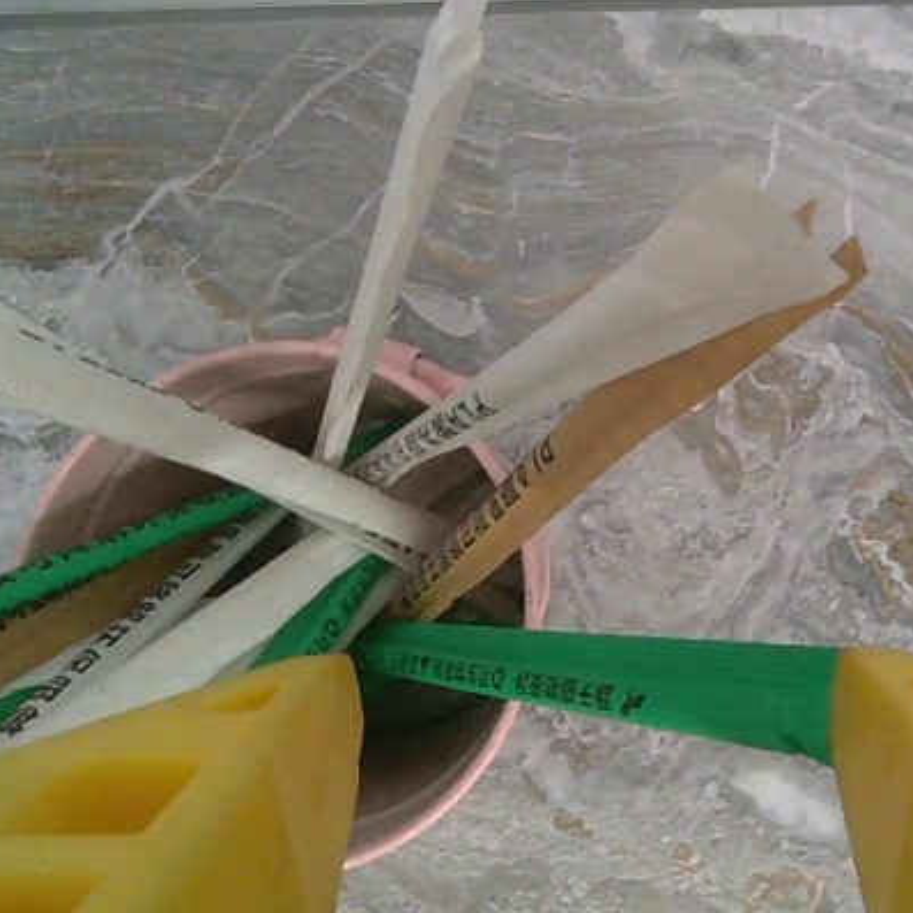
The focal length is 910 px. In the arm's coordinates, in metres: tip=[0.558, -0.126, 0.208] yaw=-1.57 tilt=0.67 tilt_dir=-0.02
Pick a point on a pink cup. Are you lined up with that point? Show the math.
Pink cup: at (270, 385)
Spot straight below the gripper: (588, 673)
Gap right in the picture ≈ -0.062 m
Gap up in the picture ≈ 0.048 m
Picture right, in the arm's axes = (cos(yaw), sin(yaw)) = (cos(-1.57), sin(-1.57)) = (0.001, -1.000)
Picture up, in the arm's axes = (-sin(yaw), cos(yaw)) = (1.000, 0.001)
Move = gap right · picture right + gap up · picture up = -0.062 · (0.001, -1.000) + 0.048 · (1.000, 0.001) = (0.048, 0.062) m
Target = tip + move = (0.558, -0.126) + (0.048, 0.062) = (0.606, -0.064) m
Distance to move = √(0.048² + 0.062²) = 0.078 m
Lined up (within 0.02 m)? 0.078 ≥ 0.02, so no
